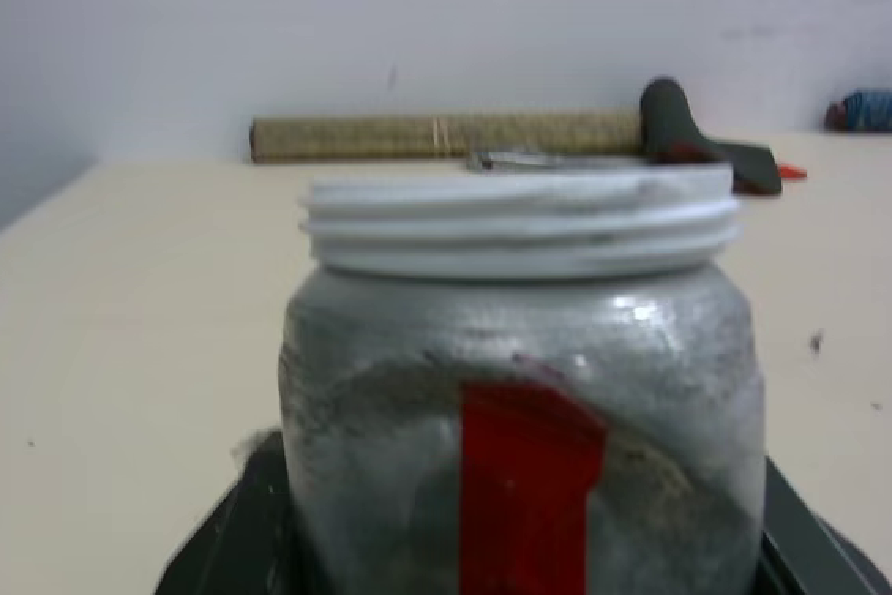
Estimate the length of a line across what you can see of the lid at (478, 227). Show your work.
Actual size ≈ 4.1 cm
Opposite edges: (312, 235), (734, 216)
Apparent size = √((734 - 312)² + (235 - 216)²) = 422 px
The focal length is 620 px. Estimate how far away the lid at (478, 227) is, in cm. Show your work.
Depth = focal length × actual size / apparent size = 620 × 4.1 / 422 = 6.0 cm
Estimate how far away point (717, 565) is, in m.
0.059
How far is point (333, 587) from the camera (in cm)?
6.3
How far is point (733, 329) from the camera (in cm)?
6.0
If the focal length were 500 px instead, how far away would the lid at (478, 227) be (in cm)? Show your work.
Depth = focal length × actual size / apparent size = 500 × 4.1 / 422 = 4.9 cm
